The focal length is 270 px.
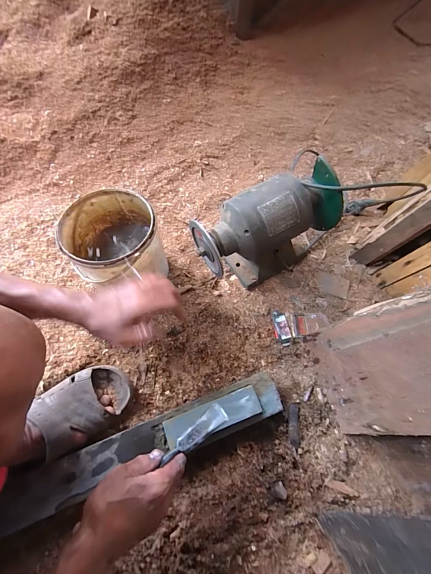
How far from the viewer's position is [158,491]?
324 millimetres

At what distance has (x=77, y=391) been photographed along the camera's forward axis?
51.4 centimetres

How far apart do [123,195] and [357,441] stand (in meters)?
0.65

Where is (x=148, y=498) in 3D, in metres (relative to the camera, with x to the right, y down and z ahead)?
(-0.079, 0.249, 0.319)

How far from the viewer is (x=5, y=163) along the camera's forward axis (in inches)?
28.56

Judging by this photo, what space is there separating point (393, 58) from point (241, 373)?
1277mm

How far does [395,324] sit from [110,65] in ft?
3.14

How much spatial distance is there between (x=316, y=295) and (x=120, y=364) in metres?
0.45

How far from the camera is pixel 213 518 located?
0.46 meters

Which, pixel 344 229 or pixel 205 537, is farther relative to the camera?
pixel 344 229

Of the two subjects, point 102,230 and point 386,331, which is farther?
point 102,230

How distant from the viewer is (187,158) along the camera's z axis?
2.564 feet

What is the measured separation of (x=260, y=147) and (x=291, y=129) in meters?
0.13

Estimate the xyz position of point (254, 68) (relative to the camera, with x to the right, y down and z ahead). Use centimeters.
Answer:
(13.4, -74.4, 92.1)

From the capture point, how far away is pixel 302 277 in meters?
0.63

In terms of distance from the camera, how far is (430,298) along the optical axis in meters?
0.36

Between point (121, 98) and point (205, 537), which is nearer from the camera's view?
point (205, 537)

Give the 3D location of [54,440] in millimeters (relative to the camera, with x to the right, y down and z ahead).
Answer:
(-279, 267, 469)

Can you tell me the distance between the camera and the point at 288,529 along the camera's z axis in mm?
443

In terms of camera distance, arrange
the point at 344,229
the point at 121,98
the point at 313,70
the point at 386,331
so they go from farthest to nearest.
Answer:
the point at 313,70 → the point at 121,98 → the point at 344,229 → the point at 386,331

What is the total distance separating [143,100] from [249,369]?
2.651ft

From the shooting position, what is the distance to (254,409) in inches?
19.13

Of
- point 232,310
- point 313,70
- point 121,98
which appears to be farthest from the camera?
point 313,70
